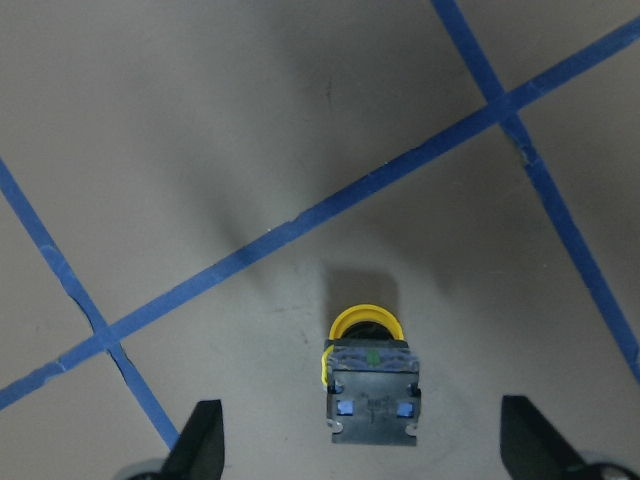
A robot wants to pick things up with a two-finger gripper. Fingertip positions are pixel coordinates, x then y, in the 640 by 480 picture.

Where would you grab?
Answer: [[298, 372], [436, 373]]

